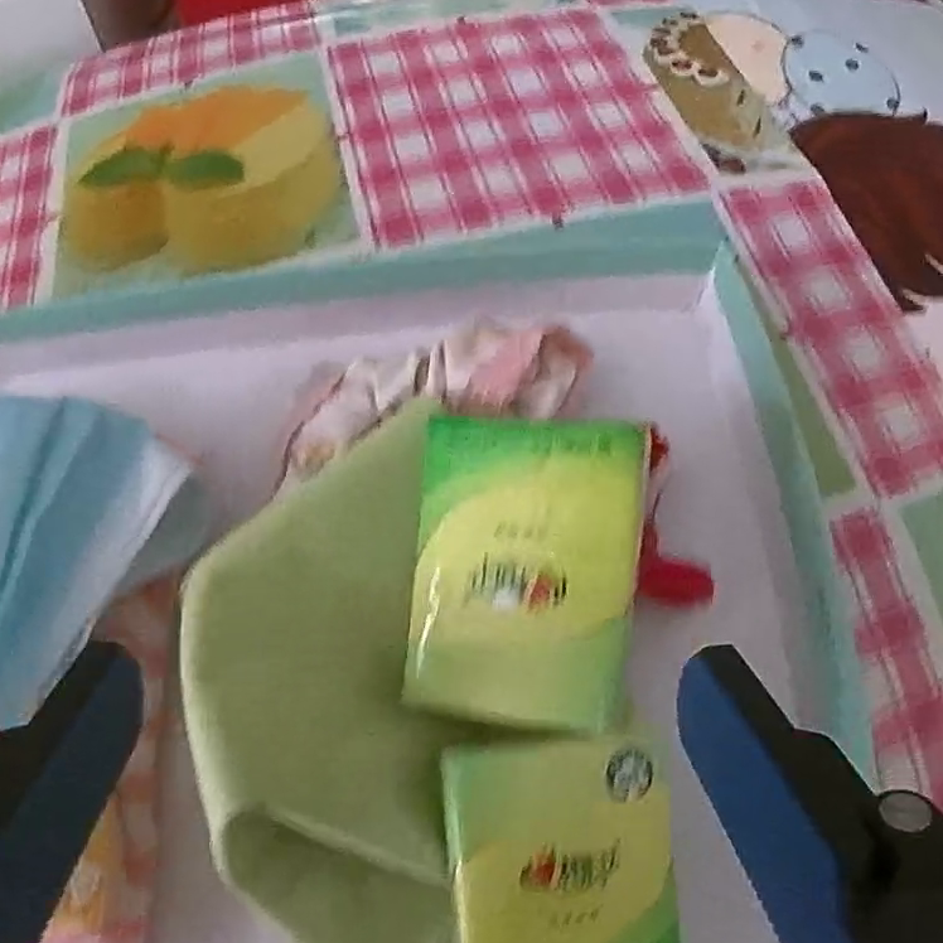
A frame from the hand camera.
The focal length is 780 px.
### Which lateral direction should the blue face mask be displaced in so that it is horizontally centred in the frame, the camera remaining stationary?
right

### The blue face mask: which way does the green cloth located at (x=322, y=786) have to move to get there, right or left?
left

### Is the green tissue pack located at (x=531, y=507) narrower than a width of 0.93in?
nope

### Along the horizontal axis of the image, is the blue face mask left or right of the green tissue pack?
left

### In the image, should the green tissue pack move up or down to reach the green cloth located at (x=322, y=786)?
down

